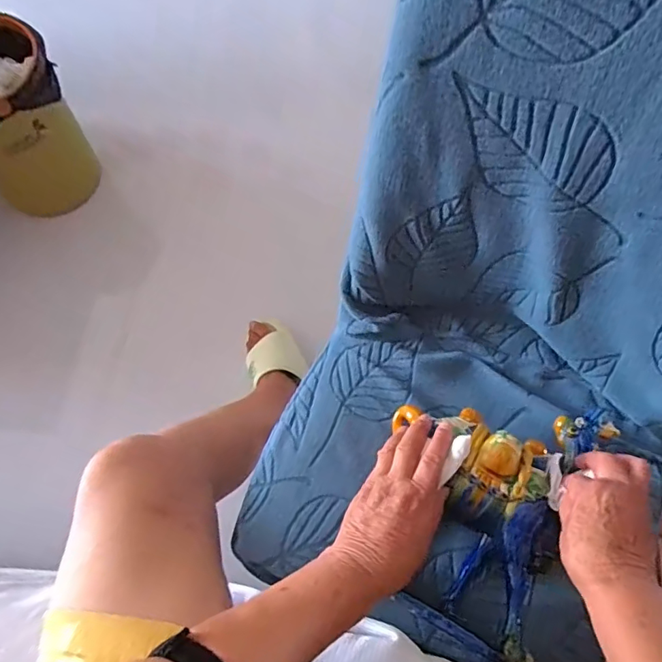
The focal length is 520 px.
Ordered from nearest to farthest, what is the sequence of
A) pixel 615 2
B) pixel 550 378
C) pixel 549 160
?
pixel 615 2
pixel 549 160
pixel 550 378

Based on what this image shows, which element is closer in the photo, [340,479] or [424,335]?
[340,479]

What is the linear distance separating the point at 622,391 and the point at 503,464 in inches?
7.37

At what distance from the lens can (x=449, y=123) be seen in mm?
419

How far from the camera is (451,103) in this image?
1.337 feet

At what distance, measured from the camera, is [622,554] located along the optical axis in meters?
0.335

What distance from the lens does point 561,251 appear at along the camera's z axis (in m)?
0.461

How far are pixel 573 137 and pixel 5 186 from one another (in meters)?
1.124

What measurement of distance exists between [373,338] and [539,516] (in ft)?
0.855

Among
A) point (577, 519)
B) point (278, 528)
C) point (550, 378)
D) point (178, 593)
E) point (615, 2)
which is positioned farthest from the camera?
point (550, 378)

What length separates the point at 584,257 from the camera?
457mm

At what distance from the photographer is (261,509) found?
517mm

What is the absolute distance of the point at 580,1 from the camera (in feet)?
1.092

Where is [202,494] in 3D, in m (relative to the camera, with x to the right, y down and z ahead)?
(-0.135, 0.178, 0.536)

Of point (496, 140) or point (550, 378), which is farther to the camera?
point (550, 378)

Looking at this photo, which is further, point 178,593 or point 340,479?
point 340,479

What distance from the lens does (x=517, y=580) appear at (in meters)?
0.406

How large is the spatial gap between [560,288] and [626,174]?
0.413 feet

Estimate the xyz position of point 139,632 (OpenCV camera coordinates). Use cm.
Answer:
(-15.8, 25.1, 40.3)

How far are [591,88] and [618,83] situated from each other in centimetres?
1.6

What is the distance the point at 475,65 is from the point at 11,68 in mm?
1068

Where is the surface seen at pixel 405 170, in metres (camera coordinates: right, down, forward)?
(0.065, -0.129, 0.459)

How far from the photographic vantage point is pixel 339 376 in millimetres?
580
